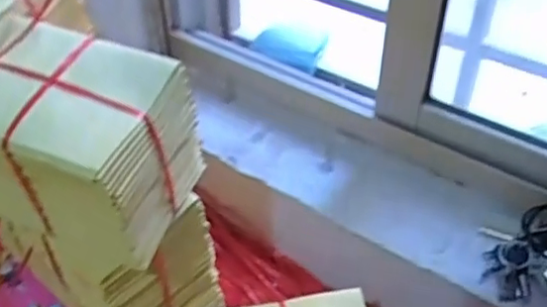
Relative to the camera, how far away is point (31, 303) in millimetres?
798

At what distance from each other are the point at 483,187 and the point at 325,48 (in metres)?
0.507

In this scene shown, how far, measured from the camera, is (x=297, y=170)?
0.761m

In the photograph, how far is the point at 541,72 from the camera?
744 mm

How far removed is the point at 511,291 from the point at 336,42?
1.870 feet

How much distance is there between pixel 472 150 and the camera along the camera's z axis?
26.98 inches

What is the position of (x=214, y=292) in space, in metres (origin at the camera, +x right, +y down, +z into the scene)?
(-0.061, 0.143, 0.642)

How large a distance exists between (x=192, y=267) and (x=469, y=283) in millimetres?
276

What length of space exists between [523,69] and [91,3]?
1.835 ft

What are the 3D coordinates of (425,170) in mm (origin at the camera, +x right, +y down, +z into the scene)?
(169, 20, 712)

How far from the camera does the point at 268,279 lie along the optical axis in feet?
2.551

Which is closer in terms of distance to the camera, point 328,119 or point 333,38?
point 328,119

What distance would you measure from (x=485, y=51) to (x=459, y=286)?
0.910ft

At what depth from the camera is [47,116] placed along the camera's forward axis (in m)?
0.444

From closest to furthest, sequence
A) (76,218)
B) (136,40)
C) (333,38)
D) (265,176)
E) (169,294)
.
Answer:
(76,218), (169,294), (265,176), (136,40), (333,38)

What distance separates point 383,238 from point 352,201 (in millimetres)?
61

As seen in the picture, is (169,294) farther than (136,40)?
No

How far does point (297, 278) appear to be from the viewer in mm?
787

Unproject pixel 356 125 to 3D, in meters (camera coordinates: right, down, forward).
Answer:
(0.099, -0.034, 0.766)

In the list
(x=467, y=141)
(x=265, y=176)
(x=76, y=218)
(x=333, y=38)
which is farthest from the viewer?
(x=333, y=38)

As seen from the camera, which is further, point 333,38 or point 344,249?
point 333,38

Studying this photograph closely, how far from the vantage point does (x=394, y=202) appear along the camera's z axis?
2.322ft

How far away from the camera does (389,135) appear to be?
0.737 m
